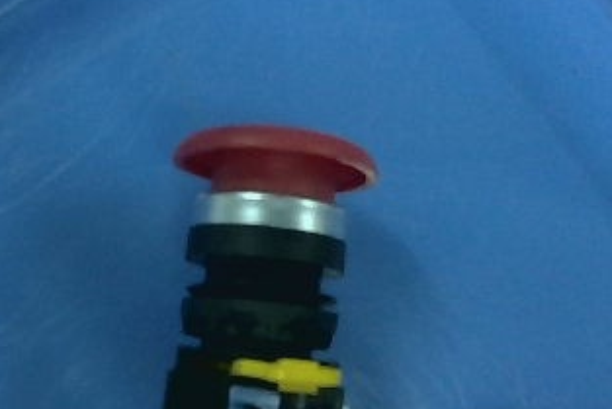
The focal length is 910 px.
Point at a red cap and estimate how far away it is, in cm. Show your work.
Position in the image: (274, 159)
Edge pixels: (177, 151), (375, 171)
Apparent size = √((375 − 177)² + (171 − 151)²) = 199 px
Real size ≈ 3.6 cm
Depth = focal length × real size ÷ apparent size = 910 × 3.6 ÷ 199 = 16.5 cm
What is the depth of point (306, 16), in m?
0.196
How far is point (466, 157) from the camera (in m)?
0.191
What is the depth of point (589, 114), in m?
0.195
